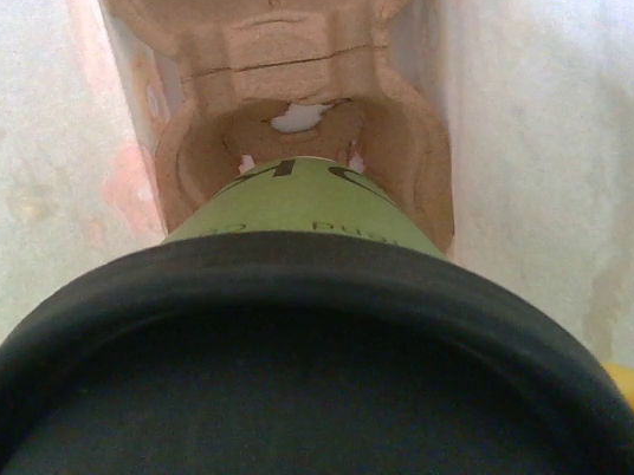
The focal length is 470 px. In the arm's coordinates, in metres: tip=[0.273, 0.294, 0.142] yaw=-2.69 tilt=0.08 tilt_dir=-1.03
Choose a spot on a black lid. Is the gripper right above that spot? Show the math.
Black lid: pixel (256, 351)
Going straight down, the gripper lands at: (279, 168)
Error right in the picture ~ -0.002 m
Error up in the picture ~ 0.028 m (as if seen from straight overhead; perspective puts the point's pixel below the landing spot)
Picture right, in the arm's axes = (cos(yaw), sin(yaw)) = (cos(-2.69), sin(-2.69)) = (-0.900, -0.436)
Picture up, in the arm's axes = (-sin(yaw), cos(yaw)) = (0.436, -0.900)
Move = error right * picture right + error up * picture up = -0.002 * (-0.900, -0.436) + 0.028 * (0.436, -0.900) = (0.014, -0.024) m
New position = tip + move = (0.273, 0.294) + (0.014, -0.024) = (0.287, 0.270) m
Distance to move = sqrt(0.014**2 + (-0.024)**2) = 0.028 m
Lined up (within 0.02 m)? 0.028 >= 0.02, so no
